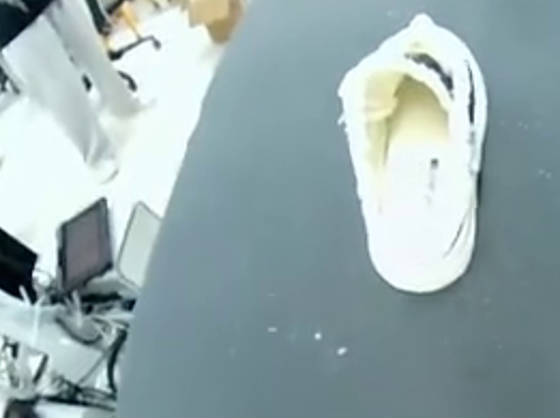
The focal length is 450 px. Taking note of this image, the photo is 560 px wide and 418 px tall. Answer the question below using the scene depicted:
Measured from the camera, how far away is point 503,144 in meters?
0.354

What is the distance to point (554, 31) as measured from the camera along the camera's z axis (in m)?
0.424

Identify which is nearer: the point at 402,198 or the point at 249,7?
the point at 402,198

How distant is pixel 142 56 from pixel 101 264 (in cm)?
181.2

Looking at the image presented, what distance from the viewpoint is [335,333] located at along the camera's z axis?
0.318 m

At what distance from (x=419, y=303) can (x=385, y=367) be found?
0.174 feet

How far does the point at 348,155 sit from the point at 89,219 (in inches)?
40.94

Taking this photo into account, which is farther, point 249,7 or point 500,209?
point 249,7

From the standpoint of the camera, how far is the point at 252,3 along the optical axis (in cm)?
68.3

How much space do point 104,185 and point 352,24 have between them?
1698mm

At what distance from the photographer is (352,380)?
293 mm

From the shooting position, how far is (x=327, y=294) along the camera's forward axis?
339 mm

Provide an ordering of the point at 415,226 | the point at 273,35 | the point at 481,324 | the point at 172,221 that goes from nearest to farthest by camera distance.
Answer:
the point at 481,324, the point at 415,226, the point at 172,221, the point at 273,35

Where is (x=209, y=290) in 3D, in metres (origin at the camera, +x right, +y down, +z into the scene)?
(-0.064, 0.067, 0.389)

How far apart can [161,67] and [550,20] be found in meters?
2.212

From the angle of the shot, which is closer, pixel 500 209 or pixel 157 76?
pixel 500 209

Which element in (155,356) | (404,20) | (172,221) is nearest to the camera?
(155,356)

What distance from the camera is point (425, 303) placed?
0.302m

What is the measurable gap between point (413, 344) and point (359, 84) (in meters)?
0.188

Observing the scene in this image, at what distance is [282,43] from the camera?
22.41 inches

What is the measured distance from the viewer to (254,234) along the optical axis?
1.315 ft

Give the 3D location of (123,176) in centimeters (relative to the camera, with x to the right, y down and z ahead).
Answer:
(-71.1, -16.9, 193.2)

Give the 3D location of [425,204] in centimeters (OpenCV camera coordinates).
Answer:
(10.6, -0.4, 31.9)
